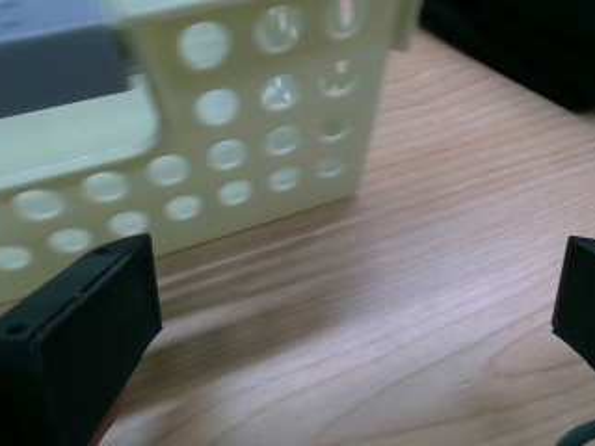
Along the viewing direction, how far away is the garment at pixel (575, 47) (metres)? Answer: 0.16 metres
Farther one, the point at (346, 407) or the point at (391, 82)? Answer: the point at (391, 82)
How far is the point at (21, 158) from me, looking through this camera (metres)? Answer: 0.16 metres
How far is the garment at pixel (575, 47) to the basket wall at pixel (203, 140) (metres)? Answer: 0.16 metres
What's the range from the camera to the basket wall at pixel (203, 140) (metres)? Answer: 0.10 metres
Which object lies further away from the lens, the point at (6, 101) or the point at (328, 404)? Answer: the point at (328, 404)
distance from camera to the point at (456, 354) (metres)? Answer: 0.11 metres
